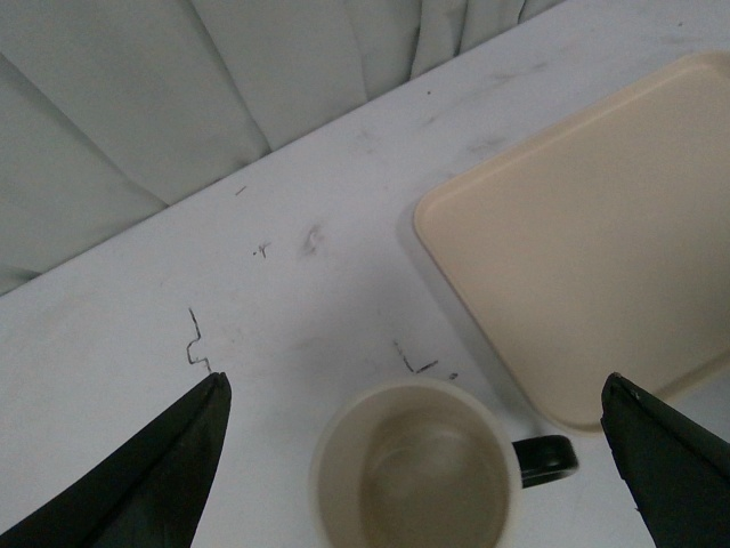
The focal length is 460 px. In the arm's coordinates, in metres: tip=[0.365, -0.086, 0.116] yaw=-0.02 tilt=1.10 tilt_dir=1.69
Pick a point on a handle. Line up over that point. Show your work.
Handle: at (546, 457)
Going straight down, the gripper lands at: (458, 495)
Gap right in the image: about 0.044 m
Gap up in the image: about 0.007 m
Image right, in the arm's axes = (cos(yaw), sin(yaw)) = (cos(-0.02), sin(-0.02)) = (1.000, -0.020)
Image up, in the arm's axes = (-sin(yaw), cos(yaw)) = (0.020, 1.000)
Move = gap right * image right + gap up * image up = 0.044 * (1.000, -0.020) + 0.007 * (0.020, 1.000) = (0.044, 0.006) m
Goal = tip + move = (0.365, -0.086) + (0.044, 0.006) = (0.409, -0.080) m
Distance to move = sqrt(0.044^2 + 0.006^2) = 0.044 m
Lined up before the move (within 0.02 m)? 0.044 >= 0.02, so no
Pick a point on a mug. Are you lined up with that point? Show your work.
Mug: at (418, 480)
Going straight down, the gripper lands at: (458, 495)
Gap right in the image: about -0.024 m
Gap up in the image: about 0.010 m
Image right, in the arm's axes = (cos(yaw), sin(yaw)) = (cos(-0.02), sin(-0.02)) = (1.000, -0.020)
Image up, in the arm's axes = (-sin(yaw), cos(yaw)) = (0.020, 1.000)
Move = gap right * image right + gap up * image up = -0.024 * (1.000, -0.020) + 0.010 * (0.020, 1.000) = (-0.024, 0.010) m
Goal = tip + move = (0.365, -0.086) + (-0.024, 0.010) = (0.341, -0.076) m
Distance to move = sqrt((-0.024)^2 + 0.010^2) = 0.026 m
Lined up (within 0.02 m)? 0.026 >= 0.02, so no
